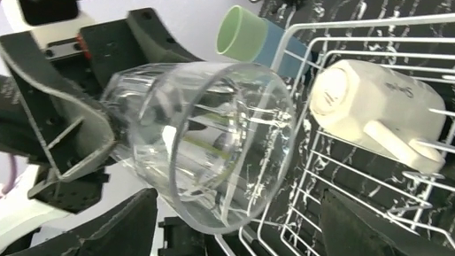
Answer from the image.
When the cream handled mug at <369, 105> is moved to the blue cup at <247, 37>, is the motion up or down in the image? up
Measured from the camera's view, what's the offset of the cream handled mug at <369, 105> from the rack at <453, 52> in left/right, up/down and forward/back? Give it in millimetres. Use signs: + is right and down and forward. [-119, 67, -73]
How should the gripper move sideways to line up with the blue cup: to the left or to the right? right
To end up at the blue cup, does the cream handled mug have to move farther from the camera or closer to it? farther
